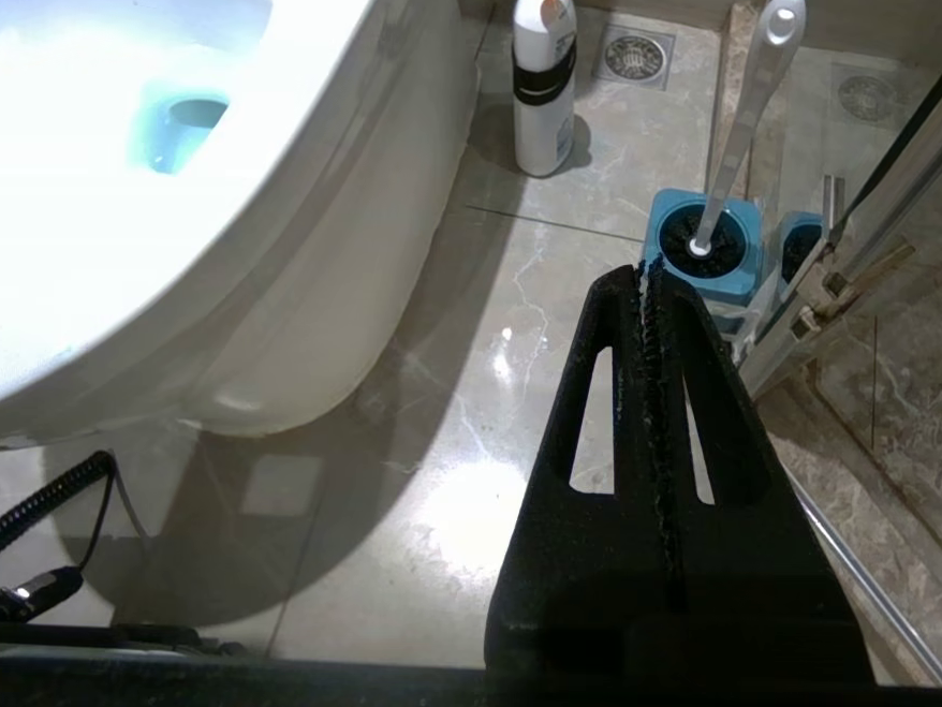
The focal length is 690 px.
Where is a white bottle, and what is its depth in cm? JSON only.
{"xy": [542, 18], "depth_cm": 64.3}
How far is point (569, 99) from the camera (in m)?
0.761
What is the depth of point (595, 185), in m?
0.852
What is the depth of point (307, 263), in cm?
53.3
